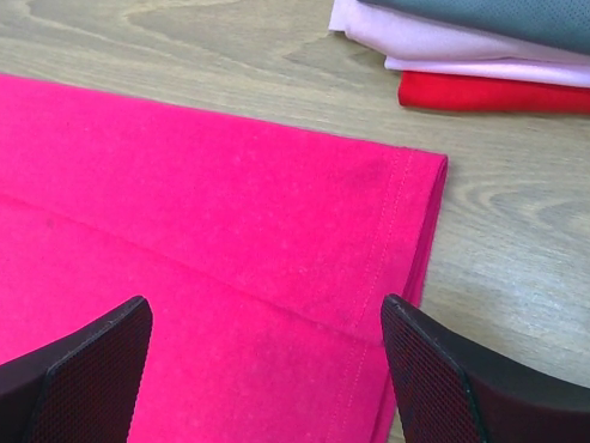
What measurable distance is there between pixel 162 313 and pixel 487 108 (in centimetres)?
21.2

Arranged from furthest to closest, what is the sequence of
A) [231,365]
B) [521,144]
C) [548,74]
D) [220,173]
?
[220,173], [231,365], [521,144], [548,74]

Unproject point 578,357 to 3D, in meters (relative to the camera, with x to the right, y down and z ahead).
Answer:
(0.126, 0.060, 0.207)

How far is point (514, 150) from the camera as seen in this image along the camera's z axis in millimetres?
233

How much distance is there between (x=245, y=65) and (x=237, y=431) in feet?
0.711

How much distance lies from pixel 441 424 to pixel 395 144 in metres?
0.181

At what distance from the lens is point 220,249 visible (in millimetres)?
274

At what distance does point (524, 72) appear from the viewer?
21.4 centimetres

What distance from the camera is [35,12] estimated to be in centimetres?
37.3

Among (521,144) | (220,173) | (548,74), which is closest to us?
(548,74)

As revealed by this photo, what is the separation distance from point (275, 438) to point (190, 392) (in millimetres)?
57

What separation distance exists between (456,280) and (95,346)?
6.98 inches

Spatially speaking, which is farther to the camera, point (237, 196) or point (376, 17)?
point (237, 196)

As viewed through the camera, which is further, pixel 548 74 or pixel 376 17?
pixel 376 17

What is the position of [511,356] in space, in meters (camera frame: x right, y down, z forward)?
(0.100, 0.062, 0.216)

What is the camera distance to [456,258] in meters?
0.232

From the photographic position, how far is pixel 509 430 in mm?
65

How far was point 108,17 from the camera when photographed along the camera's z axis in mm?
343

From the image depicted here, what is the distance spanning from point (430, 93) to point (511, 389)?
0.628ft

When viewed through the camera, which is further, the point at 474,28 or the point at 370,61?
the point at 370,61

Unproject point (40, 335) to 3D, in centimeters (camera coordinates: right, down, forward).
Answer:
(-17.4, 7.8, 31.1)

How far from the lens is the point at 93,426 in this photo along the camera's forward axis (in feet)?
0.334

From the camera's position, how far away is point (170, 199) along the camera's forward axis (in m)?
0.292
